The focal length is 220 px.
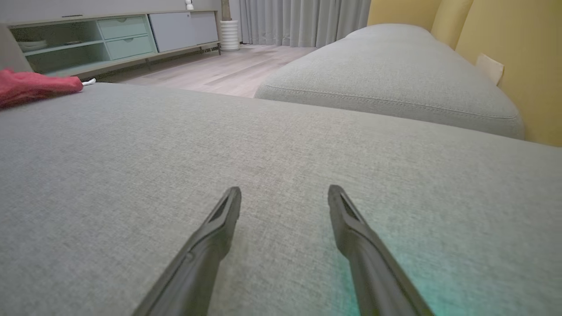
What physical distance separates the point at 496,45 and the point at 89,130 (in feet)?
3.23

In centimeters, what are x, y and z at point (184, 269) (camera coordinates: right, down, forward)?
(-2.8, 2.8, 6.3)

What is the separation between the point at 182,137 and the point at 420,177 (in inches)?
7.13

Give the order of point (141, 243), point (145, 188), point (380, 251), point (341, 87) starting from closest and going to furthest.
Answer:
point (380, 251) < point (141, 243) < point (145, 188) < point (341, 87)

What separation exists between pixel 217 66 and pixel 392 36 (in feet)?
5.99

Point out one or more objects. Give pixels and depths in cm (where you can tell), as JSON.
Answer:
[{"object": "green glow", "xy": [456, 292], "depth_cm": 8.1}, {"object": "long low cabinet", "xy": [109, 35], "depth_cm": 168.6}, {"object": "yellow backrest", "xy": [527, 65]}]

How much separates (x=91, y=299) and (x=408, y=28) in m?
2.07

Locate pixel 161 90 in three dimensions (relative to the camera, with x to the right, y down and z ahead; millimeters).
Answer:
(-181, -128, 323)

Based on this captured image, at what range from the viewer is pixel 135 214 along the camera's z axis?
11.4cm

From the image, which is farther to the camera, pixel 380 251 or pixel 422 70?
pixel 422 70

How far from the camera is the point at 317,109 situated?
0.832 feet

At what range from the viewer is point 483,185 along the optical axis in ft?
0.43

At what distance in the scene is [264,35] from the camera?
11.806 ft

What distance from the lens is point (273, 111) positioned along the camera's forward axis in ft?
0.78

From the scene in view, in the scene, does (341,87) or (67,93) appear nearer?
(67,93)

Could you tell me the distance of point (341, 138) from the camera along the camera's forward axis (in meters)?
0.18

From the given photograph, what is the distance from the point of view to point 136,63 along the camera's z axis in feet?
7.34

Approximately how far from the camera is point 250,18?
354.0cm
